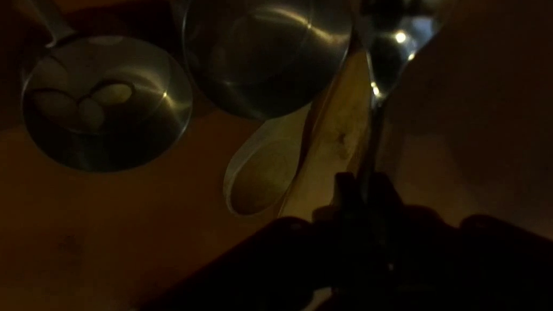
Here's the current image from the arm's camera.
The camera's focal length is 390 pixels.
1. How much distance separates the camera from the surface at <39, 5>, in mm?
171 mm.
2. How much distance separates the camera from the surface at <323, 108>, in mm?
283 mm.
3. How much distance separates the camera from the wide silver pot seen at <268, 49>, in mm?
219 mm.
4. How much distance separates the camera from the surface at <19, 128>, in mm?
200 mm.
5. How much distance separates the camera from the surface at <64, 201>, in mm?
238 mm.
6. How much distance separates the camera from the surface at <199, 105>, in mm?
242 mm.
